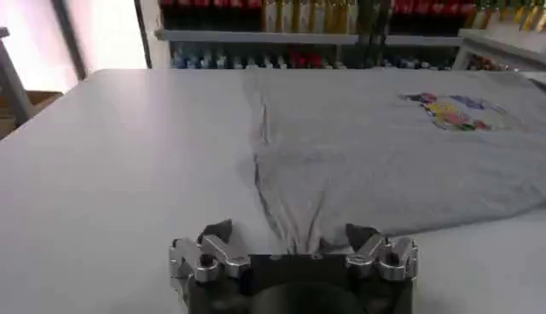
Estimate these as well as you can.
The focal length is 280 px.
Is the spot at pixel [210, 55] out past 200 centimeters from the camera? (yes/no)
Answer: No.
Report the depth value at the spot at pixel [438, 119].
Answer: 37.6 centimeters.
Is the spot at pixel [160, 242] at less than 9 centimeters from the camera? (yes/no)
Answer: No.
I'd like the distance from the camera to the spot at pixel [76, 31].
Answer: 168.5 centimeters.
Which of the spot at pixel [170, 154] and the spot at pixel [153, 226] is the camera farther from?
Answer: The spot at pixel [170, 154].
